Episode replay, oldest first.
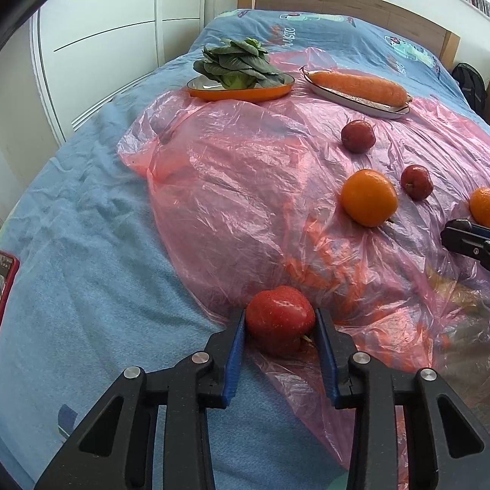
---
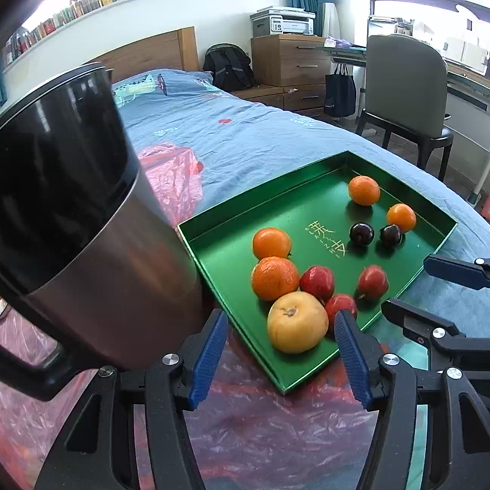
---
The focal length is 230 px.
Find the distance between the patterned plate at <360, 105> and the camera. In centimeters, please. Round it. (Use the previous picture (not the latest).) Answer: Its depth is about 26 centimetres.
